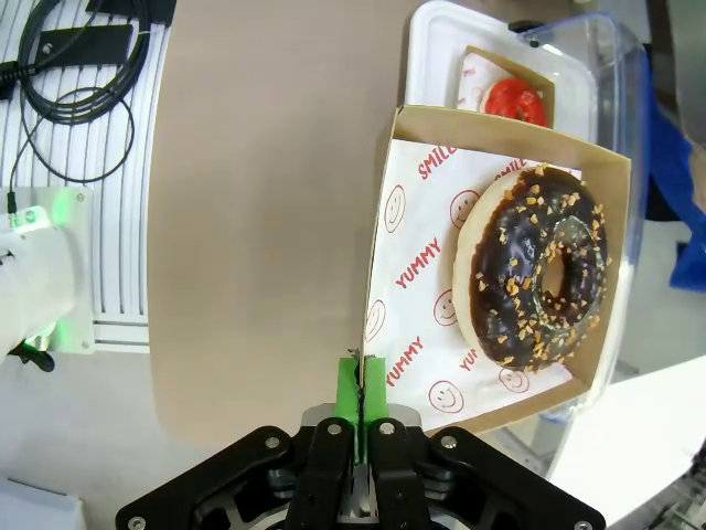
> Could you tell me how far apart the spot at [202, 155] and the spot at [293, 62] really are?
134 millimeters
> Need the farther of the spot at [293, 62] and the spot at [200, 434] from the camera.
the spot at [200, 434]
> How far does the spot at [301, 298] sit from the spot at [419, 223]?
289 millimeters
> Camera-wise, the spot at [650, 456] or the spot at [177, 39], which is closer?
the spot at [177, 39]
